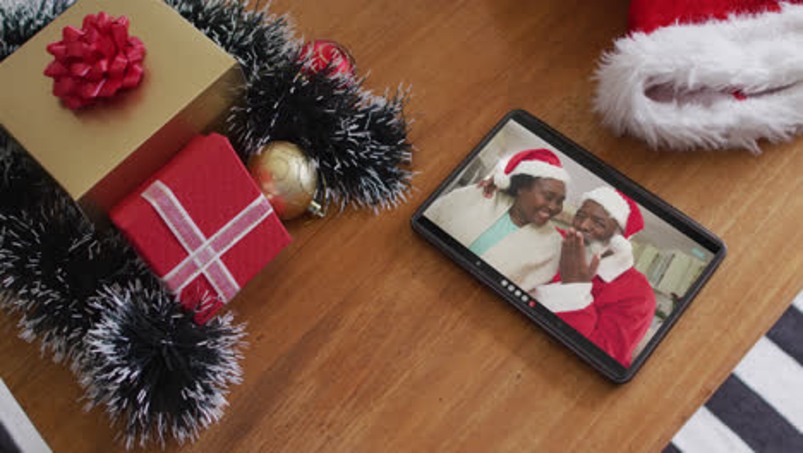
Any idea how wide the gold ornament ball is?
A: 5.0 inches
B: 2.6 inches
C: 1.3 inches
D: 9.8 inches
B
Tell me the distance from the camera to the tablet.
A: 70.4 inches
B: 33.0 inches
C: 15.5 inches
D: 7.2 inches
B
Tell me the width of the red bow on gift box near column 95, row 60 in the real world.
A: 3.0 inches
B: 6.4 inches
A
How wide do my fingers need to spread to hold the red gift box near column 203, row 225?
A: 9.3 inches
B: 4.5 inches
B
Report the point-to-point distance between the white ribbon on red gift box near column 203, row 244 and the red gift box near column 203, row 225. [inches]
0.6 inches
